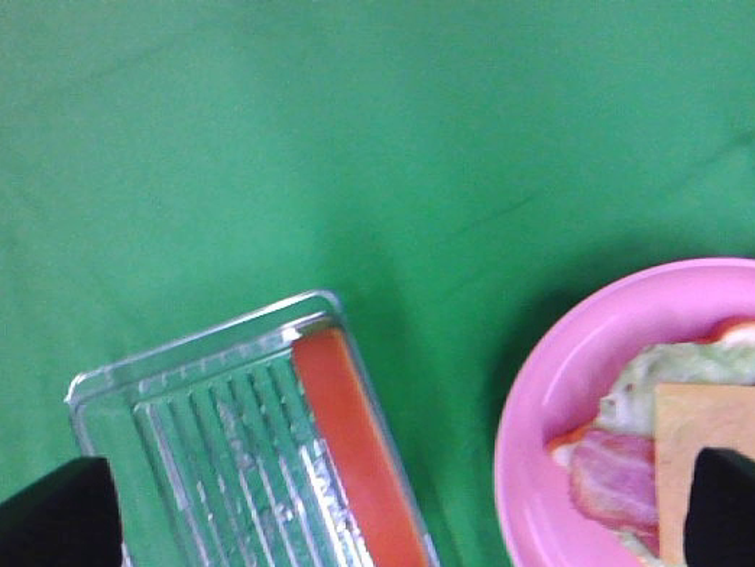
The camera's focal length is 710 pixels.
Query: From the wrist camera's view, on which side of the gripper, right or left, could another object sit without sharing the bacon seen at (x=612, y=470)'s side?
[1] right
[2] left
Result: 2
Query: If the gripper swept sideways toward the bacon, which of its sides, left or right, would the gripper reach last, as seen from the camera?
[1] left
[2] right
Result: 2
